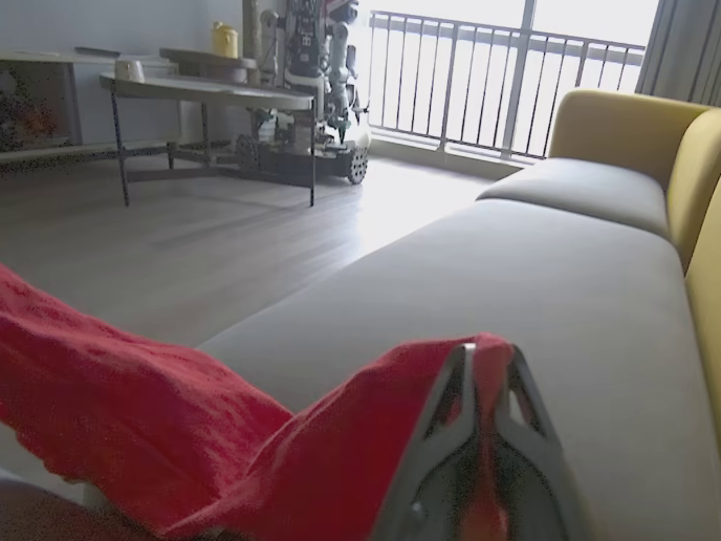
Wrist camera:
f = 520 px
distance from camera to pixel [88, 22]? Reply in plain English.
Along the camera's viewing axis, pixel [88, 22] is 2.83 meters out.
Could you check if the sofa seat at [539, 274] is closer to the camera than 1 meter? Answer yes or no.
Yes
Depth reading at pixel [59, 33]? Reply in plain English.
The depth at pixel [59, 33] is 2.73 meters.
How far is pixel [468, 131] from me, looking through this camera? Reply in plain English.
Relative to the camera, pixel [468, 131] sits at a depth of 3.86 meters.
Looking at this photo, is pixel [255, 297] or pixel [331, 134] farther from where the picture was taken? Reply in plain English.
In this photo, of pixel [255, 297] and pixel [331, 134], the more distant one is pixel [331, 134].
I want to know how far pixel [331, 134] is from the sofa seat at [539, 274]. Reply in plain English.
The estimated distance from the sofa seat at [539, 274] to pixel [331, 134] is 2.41 meters.
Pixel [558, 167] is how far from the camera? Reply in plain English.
The distance between the lens and pixel [558, 167] is 2.02 meters.
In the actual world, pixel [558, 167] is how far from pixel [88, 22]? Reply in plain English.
Measured in 3D, the distance from pixel [558, 167] to pixel [88, 22] is 2.32 meters.
